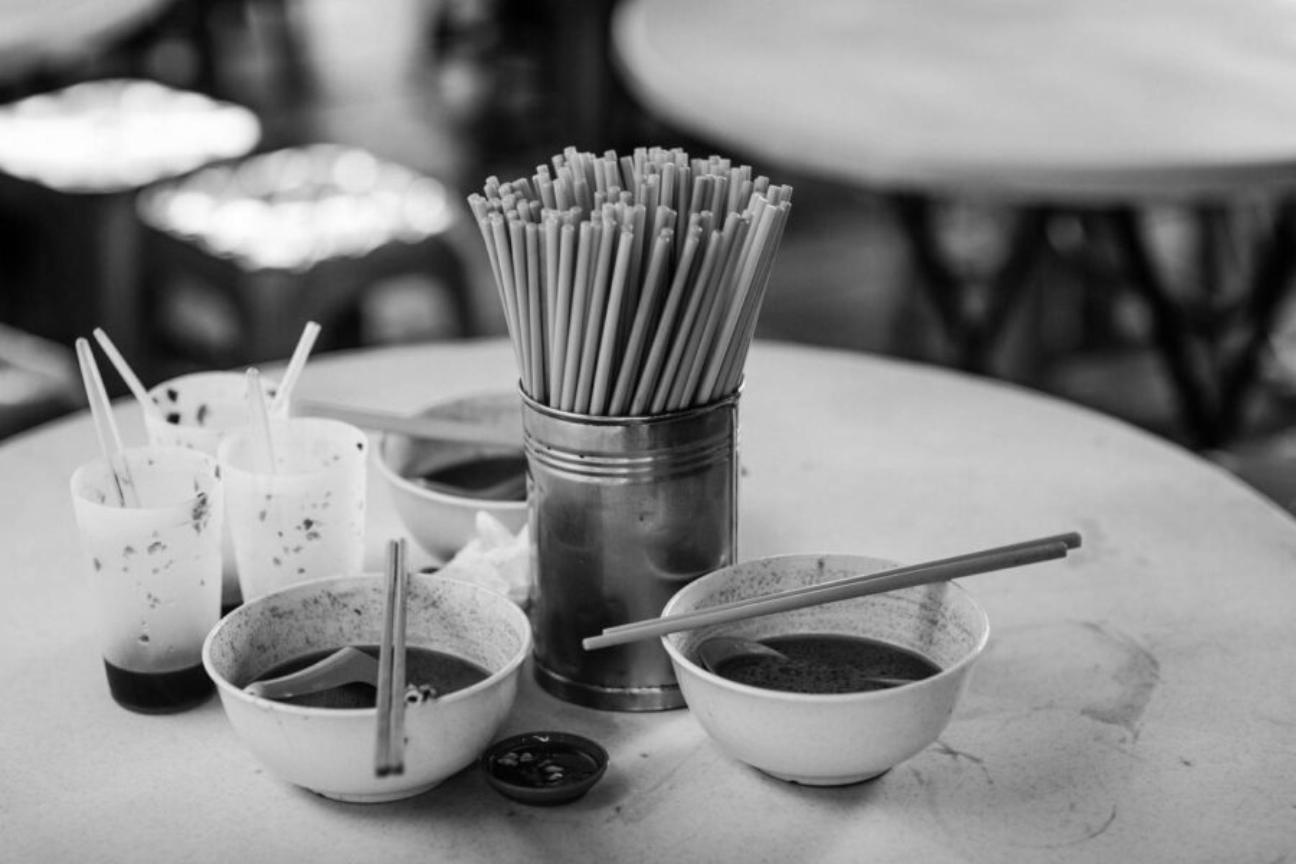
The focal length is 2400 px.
the white ceramic bowl located at (350,732) - width:
143 mm.
camera range to the ceramic spoon located at (755,648):
1154 mm.
the white ceramic bowl located at (350,732) z distance from camera:
1062 mm.
